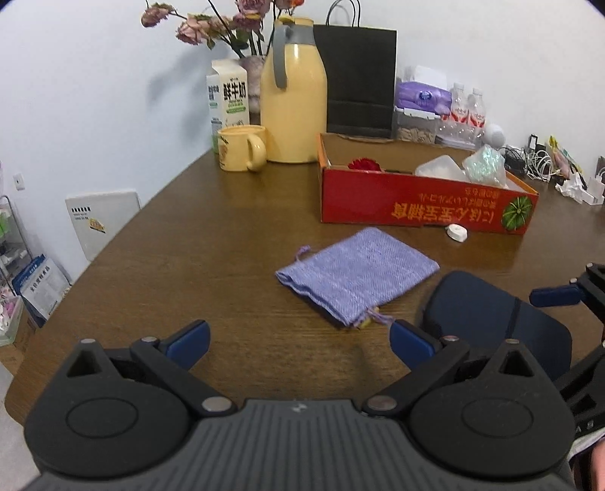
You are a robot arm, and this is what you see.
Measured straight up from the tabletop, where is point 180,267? 0 cm.
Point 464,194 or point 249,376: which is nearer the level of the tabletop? Point 249,376.
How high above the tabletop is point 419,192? 5 cm.
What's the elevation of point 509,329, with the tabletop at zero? 3 cm.
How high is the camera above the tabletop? 17 cm.
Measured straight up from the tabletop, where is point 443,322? 2 cm.
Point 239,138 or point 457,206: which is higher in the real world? Point 239,138.
